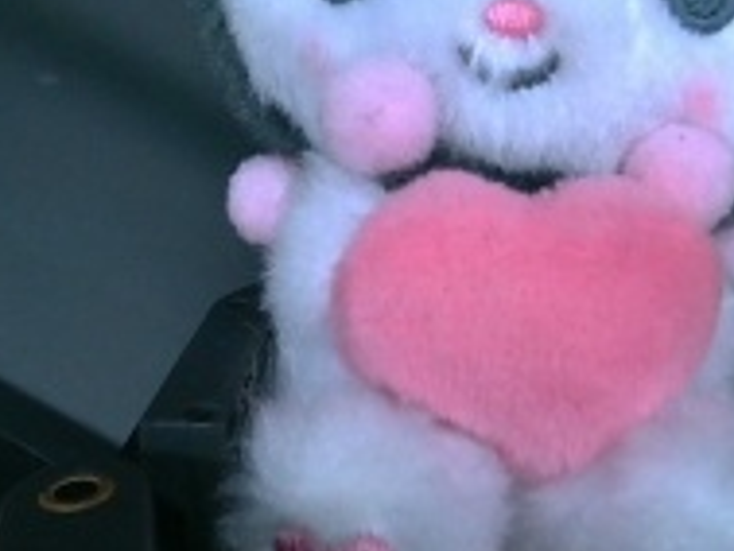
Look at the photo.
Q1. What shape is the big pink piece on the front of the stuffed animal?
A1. A heart shape

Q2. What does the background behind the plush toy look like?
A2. The background is a plain, dark grey surface.

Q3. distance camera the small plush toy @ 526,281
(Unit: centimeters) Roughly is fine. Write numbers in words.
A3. Six centimetres

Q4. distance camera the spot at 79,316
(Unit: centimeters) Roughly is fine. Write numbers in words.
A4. Fourteen centimetres

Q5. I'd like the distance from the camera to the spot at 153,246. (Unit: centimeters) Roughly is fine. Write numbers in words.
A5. Fifteen centimetres

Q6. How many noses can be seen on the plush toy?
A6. There is one nose.

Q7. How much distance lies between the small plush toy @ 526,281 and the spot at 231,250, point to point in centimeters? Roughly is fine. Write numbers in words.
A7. Nine centimetres

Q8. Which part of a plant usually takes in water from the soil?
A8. The roots usually take in water from the soil.

